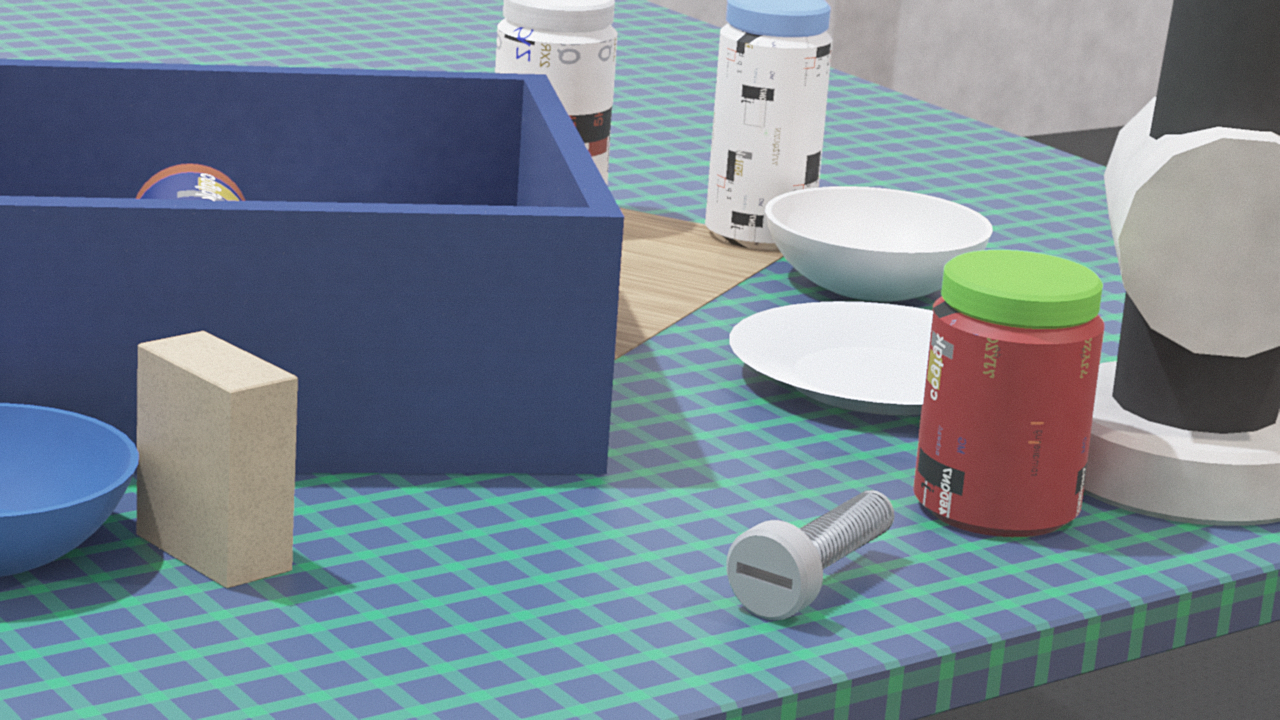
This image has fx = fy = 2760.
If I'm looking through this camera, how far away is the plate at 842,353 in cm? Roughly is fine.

141

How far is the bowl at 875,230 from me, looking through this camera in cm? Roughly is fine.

157

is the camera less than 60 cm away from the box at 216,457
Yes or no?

no

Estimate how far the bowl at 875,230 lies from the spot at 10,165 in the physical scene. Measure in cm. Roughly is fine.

49

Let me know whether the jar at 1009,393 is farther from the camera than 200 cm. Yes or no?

no

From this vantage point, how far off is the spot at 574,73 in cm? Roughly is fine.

153

